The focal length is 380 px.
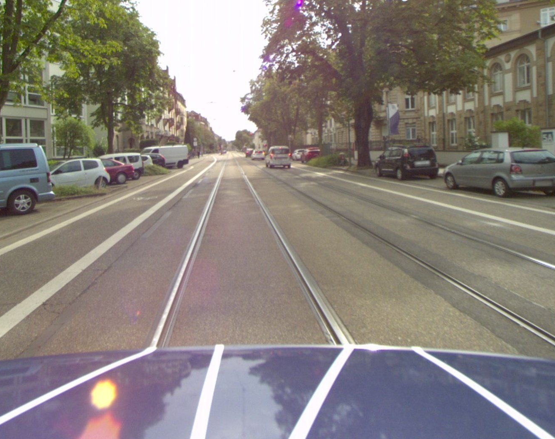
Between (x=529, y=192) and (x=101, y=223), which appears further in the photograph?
(x=529, y=192)

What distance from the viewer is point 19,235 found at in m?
7.73

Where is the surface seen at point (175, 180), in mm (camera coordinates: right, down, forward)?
(-6127, -2263, 21919)

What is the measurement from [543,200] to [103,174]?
15768 mm

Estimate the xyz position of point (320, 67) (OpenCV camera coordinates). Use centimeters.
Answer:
(273, -1018, 2518)

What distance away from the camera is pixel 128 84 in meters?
21.6

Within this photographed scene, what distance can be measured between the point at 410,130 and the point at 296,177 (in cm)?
3197

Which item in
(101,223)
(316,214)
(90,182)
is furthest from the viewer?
(90,182)

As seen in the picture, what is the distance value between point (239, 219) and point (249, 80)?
6525 cm

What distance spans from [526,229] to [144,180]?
61.0 feet

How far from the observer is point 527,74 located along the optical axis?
1020 inches

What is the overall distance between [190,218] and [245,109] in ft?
206

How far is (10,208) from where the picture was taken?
929 centimetres

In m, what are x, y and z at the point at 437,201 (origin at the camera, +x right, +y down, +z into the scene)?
(4.55, -0.61, 12.23)

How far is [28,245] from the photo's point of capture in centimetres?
702

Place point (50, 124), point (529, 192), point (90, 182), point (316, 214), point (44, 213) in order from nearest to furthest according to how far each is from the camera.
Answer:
point (316, 214)
point (44, 213)
point (529, 192)
point (90, 182)
point (50, 124)

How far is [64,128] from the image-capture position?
91.2 feet

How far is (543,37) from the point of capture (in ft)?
78.1

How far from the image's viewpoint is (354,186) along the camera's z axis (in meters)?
16.5

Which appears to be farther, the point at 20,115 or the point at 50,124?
the point at 50,124

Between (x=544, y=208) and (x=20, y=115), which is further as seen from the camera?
(x=20, y=115)

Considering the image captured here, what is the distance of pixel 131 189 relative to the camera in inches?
665

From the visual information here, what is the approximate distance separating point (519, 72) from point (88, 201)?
27.6 metres
